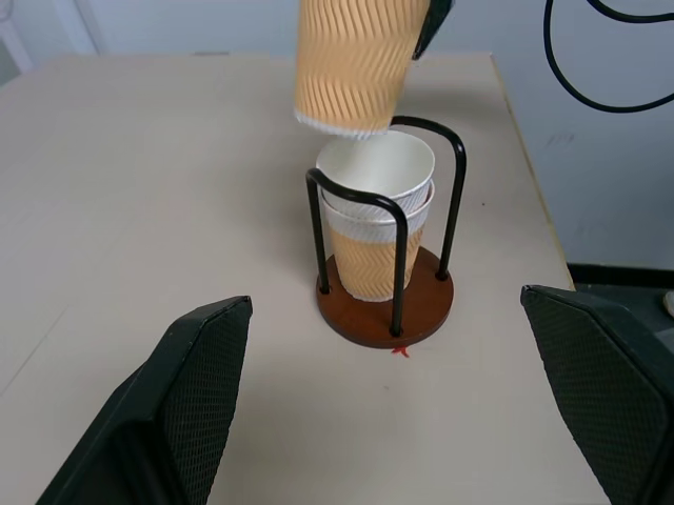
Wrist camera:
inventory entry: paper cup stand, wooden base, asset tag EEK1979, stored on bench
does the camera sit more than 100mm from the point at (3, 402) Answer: Yes
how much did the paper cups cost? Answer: i can't tell the price of the cups from a photo.
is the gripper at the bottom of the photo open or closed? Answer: it's open, with a wide gap between its two fingers.
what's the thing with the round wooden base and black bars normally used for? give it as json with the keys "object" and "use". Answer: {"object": "cup holder", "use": "keeping a stack of cups upright and tidy"}
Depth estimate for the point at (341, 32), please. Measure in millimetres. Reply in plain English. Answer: About 185mm.
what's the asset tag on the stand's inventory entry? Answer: EEK1979
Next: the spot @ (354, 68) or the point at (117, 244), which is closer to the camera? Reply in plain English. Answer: the spot @ (354, 68)
